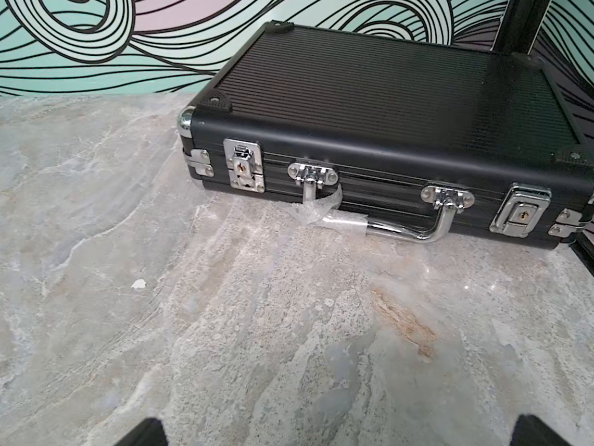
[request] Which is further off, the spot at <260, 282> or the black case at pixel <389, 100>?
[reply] black case at pixel <389, 100>
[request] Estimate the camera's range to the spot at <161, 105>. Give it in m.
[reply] 0.391
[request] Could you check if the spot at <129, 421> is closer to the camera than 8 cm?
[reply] nope
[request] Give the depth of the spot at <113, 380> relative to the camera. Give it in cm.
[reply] 18.9
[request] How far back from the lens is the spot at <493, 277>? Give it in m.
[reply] 0.242
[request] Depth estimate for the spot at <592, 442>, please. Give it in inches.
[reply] 6.7
